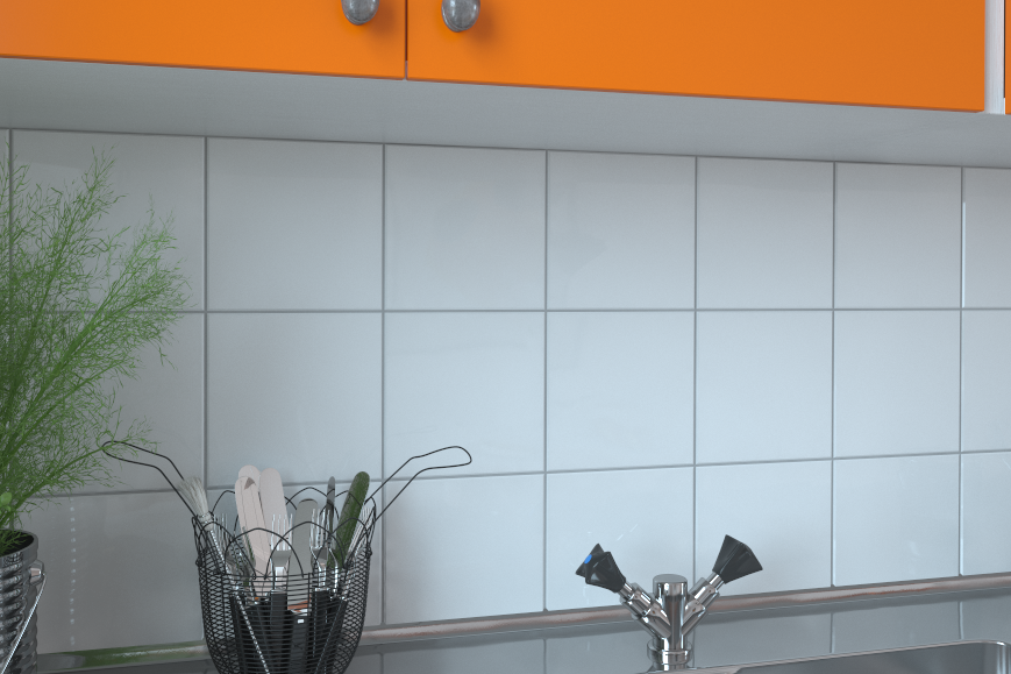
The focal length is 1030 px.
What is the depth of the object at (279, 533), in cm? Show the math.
Opposite edges: (270, 467), (284, 599)
Actual span ≈ 13.5 cm
Span in the image = √((284 - 270)² + (599 - 467)²) = 133 px
Depth = focal length × actual span / span in the image = 1030 × 13.5 / 133 = 104.5 cm
